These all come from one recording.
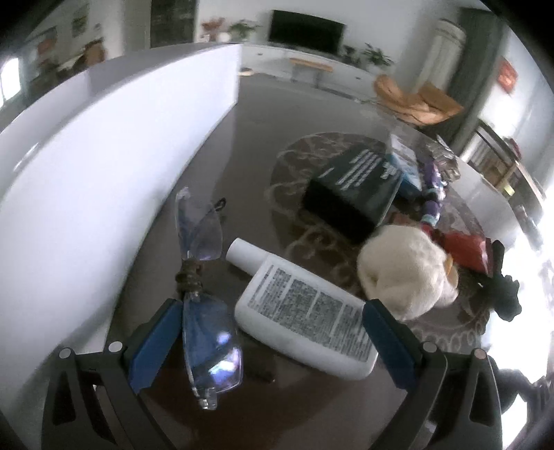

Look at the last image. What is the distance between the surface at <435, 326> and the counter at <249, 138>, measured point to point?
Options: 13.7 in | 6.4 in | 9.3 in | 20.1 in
9.3 in
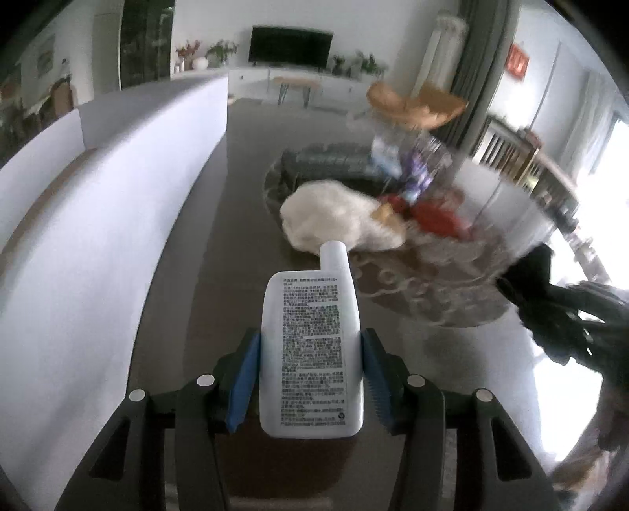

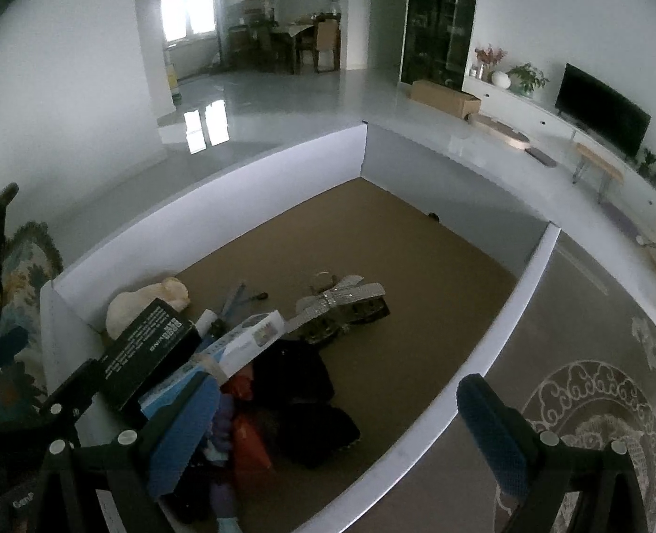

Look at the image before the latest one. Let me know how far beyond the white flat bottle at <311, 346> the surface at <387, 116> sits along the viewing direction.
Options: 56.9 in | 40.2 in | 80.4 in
56.9 in
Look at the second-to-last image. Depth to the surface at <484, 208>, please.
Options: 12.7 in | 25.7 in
12.7 in
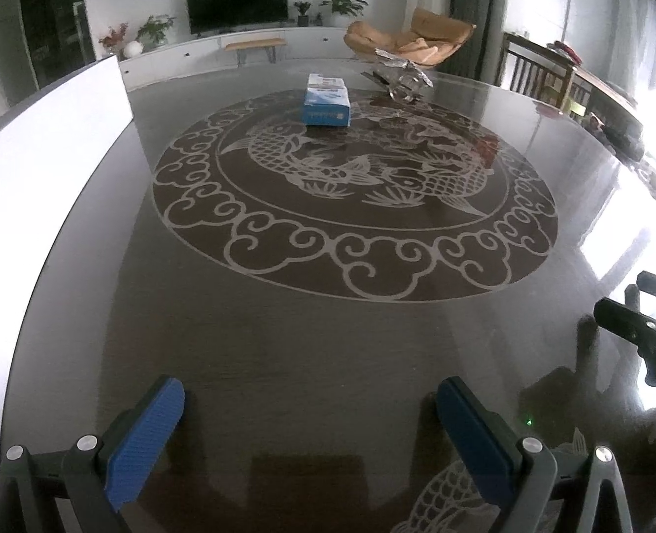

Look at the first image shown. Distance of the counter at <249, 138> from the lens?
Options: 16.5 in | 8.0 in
8.0 in
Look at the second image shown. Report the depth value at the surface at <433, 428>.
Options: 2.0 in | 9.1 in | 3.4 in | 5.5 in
2.0 in
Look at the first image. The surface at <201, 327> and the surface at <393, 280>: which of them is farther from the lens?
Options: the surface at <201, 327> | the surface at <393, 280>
the surface at <393, 280>
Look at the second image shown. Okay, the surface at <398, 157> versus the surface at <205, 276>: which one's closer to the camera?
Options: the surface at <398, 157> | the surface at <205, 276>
the surface at <205, 276>
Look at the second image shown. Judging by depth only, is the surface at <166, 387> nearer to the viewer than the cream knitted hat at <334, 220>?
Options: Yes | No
Yes
